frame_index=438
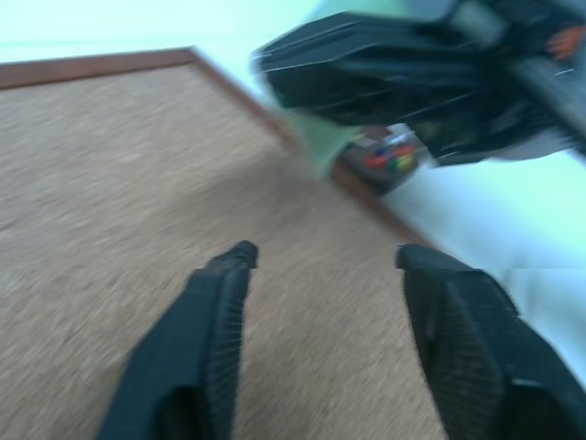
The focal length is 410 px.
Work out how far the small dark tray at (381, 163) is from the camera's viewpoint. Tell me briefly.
29cm from the camera.

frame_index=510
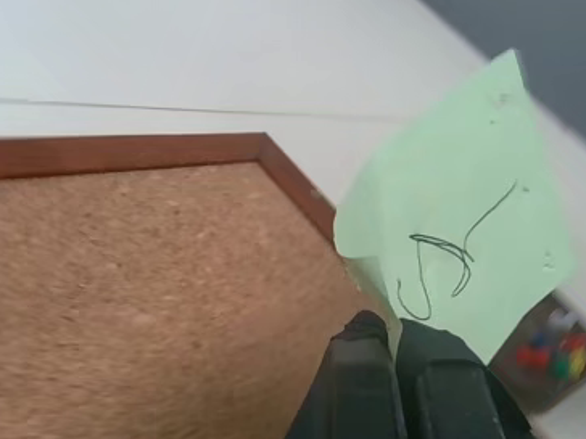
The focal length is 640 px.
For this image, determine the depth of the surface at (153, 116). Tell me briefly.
Approximately 29cm.

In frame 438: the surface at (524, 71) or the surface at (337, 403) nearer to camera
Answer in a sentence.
The surface at (524, 71) is nearer.

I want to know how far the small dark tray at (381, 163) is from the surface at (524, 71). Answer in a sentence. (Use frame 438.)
They're about 17cm apart.

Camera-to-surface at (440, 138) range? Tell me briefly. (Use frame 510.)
13cm, roughly.

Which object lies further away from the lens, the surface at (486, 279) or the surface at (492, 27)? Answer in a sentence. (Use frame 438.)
The surface at (492, 27) is more distant.

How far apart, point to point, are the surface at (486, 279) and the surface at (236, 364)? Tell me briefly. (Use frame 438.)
roughly 5cm

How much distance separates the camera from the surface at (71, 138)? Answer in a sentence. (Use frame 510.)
It's roughly 23cm from the lens.

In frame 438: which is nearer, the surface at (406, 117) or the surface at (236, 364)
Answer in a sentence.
That would be the surface at (236, 364).

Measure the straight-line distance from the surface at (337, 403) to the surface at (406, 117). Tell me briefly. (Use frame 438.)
Approximately 10cm.

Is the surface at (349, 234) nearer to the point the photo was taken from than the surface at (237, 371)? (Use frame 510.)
yes

